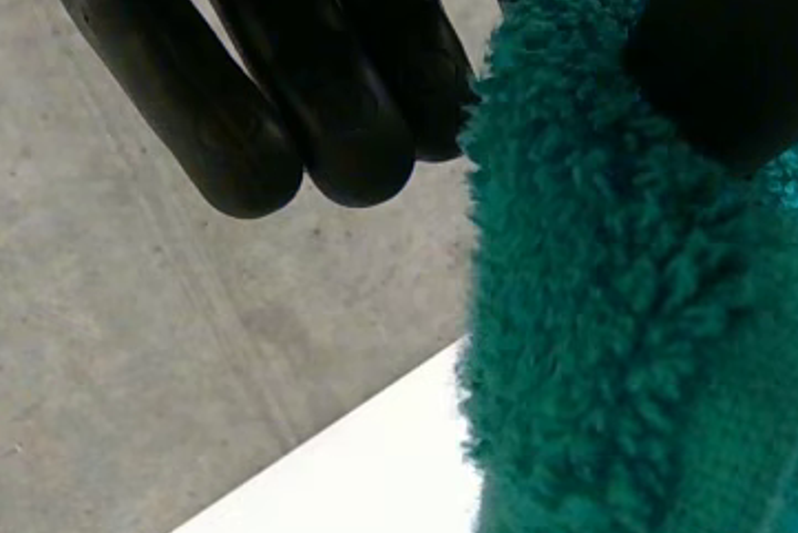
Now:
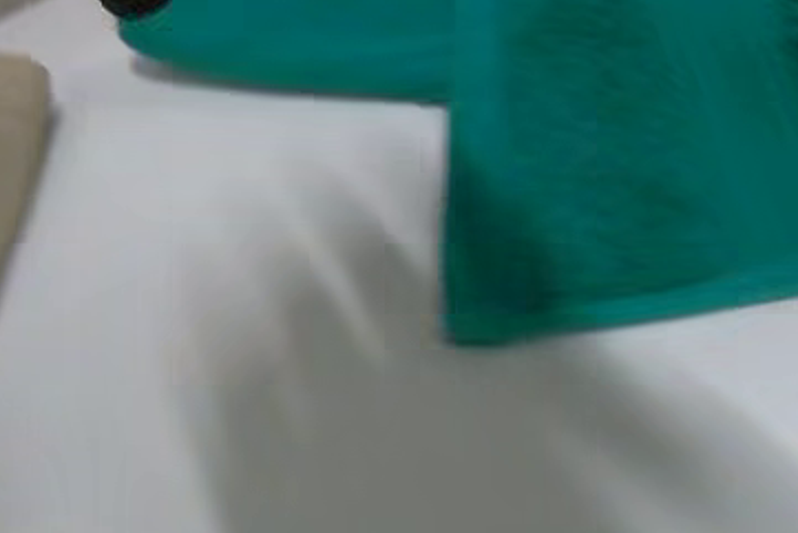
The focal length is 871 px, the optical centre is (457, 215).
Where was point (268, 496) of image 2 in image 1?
out of view
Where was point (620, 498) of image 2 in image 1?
out of view
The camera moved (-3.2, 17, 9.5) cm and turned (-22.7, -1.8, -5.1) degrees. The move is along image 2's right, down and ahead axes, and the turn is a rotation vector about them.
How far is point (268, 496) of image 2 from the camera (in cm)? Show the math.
In image 1: out of view, so can't triangulate
Estimated depth ≈ 20.4 cm
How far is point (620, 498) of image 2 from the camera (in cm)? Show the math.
In image 1: out of view, so can't triangulate
Estimated depth ≈ 18.2 cm
